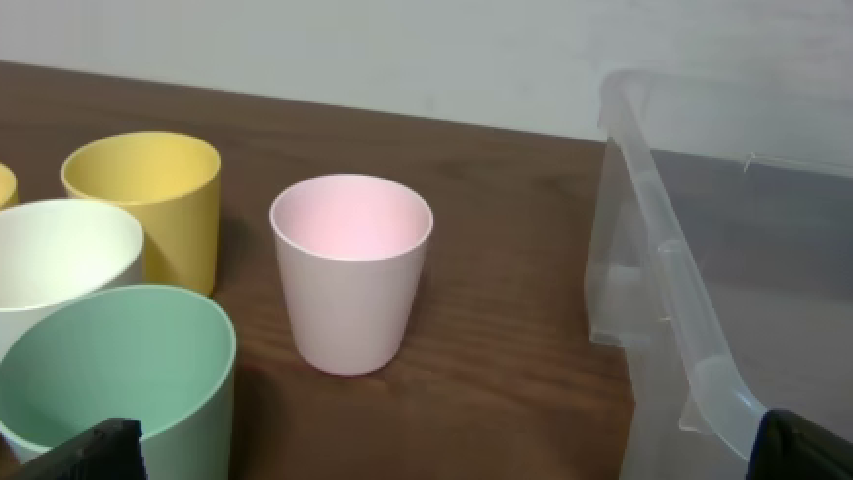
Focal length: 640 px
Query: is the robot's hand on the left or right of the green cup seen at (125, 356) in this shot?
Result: Right
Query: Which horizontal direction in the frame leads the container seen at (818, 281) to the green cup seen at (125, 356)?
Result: Left
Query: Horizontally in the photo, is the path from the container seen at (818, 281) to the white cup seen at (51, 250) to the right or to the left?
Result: Left
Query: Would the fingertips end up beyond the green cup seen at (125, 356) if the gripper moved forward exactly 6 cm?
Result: No
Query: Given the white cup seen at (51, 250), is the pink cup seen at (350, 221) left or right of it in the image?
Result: Right
